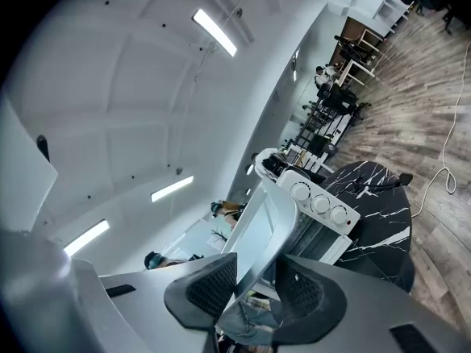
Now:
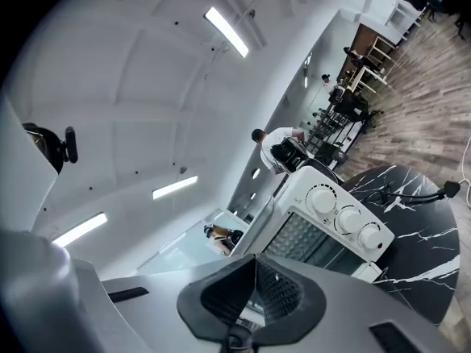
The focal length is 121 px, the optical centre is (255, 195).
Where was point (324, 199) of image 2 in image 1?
[301, 191]
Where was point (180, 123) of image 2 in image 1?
[172, 125]
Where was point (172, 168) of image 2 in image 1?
[167, 170]
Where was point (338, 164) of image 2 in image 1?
[328, 157]
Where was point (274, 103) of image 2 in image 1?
[264, 100]
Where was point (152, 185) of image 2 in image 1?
[149, 189]
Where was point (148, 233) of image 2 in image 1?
[149, 236]
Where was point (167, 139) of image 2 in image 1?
[160, 142]
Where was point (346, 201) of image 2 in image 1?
[317, 192]
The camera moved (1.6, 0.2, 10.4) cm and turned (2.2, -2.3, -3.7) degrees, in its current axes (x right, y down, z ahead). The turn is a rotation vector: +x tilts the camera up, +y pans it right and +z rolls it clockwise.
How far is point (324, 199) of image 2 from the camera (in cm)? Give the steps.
Match in image 1: (301, 191)
Lens distortion: too large to triangulate
Estimated depth ≈ 16.7 cm
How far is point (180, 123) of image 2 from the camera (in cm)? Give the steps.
Match in image 1: (172, 125)
Lens distortion: too large to triangulate
Estimated depth ≈ 242.5 cm
